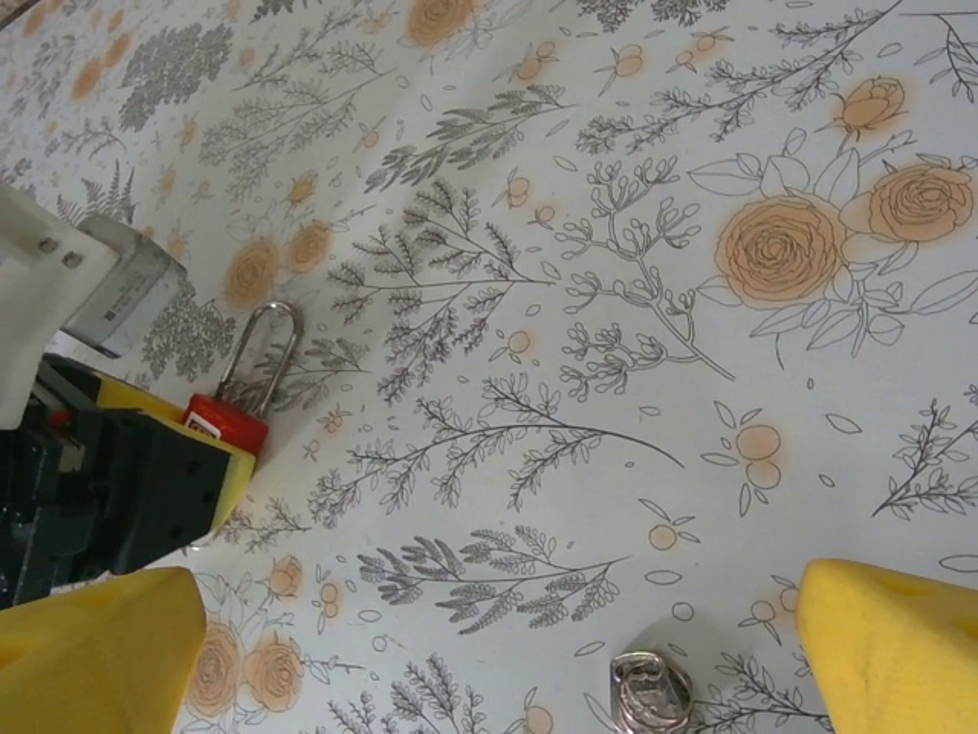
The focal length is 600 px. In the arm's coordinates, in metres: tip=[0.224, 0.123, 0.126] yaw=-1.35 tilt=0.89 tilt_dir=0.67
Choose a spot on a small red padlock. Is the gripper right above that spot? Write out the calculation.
Small red padlock: pixel (211, 416)
Where the gripper would land: (671, 581)
Gap right in the picture ~ -0.196 m
Gap up in the picture ~ 0.076 m
Picture right, in the arm's axes = (cos(yaw), sin(yaw)) = (cos(-1.35), sin(-1.35)) = (0.219, -0.976)
Picture up, in the arm's axes = (-sin(yaw), cos(yaw)) = (0.976, 0.219)
Move = gap right * picture right + gap up * picture up = -0.196 * (0.219, -0.976) + 0.076 * (0.976, 0.219) = (0.031, 0.208) m
New position = tip + move = (0.224, 0.123) + (0.031, 0.208) = (0.255, 0.331) m
Length of the move = sqrt(0.031**2 + 0.208**2) = 0.210 m
Lined up (within 0.02 m)? 0.210 >= 0.02, so no
